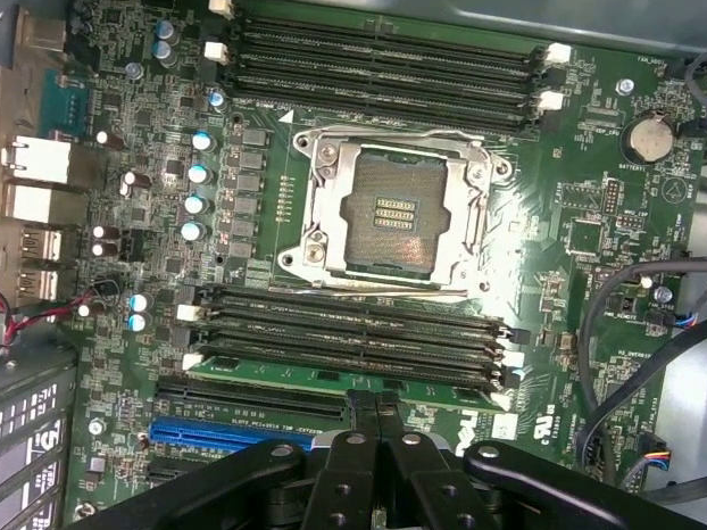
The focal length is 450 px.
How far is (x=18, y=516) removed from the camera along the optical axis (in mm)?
191

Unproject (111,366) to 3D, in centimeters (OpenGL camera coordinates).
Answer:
(-11.7, -4.9, -21.6)

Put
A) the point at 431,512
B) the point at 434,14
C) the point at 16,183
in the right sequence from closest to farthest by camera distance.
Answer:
the point at 431,512 → the point at 16,183 → the point at 434,14

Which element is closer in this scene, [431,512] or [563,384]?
[431,512]

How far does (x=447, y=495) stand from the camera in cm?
7.9

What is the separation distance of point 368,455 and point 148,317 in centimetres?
15.3

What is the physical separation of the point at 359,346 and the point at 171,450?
106mm

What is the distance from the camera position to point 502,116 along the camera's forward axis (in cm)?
20.7

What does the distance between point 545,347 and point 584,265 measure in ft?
0.14

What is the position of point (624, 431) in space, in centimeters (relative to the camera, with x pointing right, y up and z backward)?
(13.5, -8.3, -21.9)

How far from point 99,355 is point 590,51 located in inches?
10.84

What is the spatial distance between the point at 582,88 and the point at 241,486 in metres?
0.22

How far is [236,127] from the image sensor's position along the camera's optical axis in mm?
209

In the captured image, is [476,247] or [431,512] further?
[476,247]

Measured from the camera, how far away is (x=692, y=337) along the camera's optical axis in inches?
7.98

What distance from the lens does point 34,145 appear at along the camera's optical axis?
0.593 feet

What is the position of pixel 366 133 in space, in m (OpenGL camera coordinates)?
(0.006, 0.061, -0.207)

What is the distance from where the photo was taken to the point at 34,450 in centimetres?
19.5

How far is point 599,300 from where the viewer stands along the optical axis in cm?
20.9

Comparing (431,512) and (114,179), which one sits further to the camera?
(114,179)

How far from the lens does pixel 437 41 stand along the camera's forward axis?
20.5 centimetres

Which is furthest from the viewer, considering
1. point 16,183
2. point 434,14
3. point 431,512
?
point 434,14

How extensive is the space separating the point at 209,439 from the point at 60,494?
82mm
